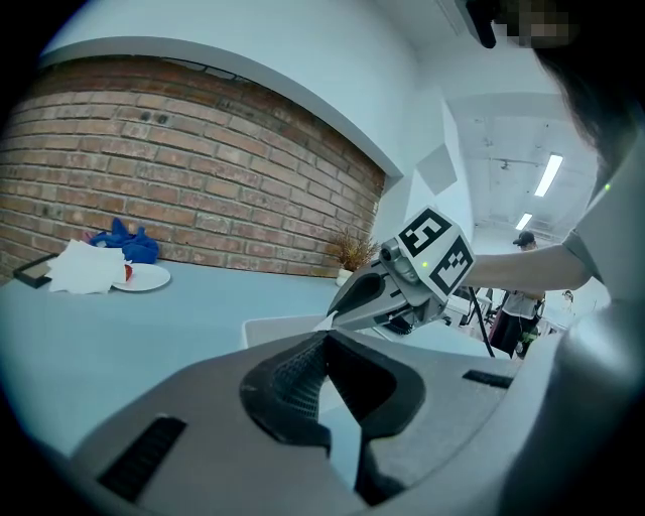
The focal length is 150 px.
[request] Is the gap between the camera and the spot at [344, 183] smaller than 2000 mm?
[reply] Yep
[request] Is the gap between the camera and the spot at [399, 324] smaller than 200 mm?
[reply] Nope
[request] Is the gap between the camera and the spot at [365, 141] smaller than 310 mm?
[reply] Nope
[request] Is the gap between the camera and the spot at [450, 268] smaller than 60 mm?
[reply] Nope
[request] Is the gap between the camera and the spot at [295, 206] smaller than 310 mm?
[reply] Nope
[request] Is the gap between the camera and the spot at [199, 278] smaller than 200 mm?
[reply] Nope
